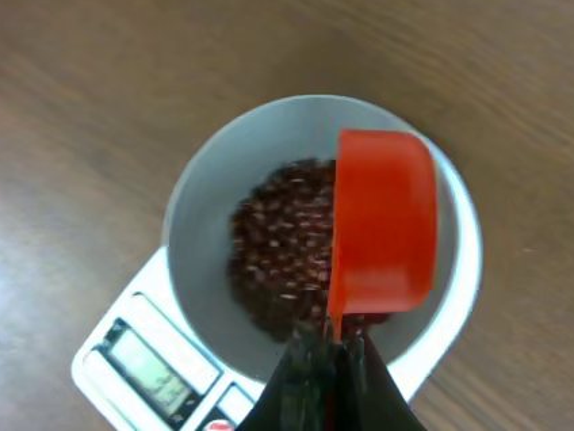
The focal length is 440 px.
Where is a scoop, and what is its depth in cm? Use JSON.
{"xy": [386, 228], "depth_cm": 10.0}
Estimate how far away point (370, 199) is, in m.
0.101
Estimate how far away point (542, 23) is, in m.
0.288
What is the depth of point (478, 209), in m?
0.258
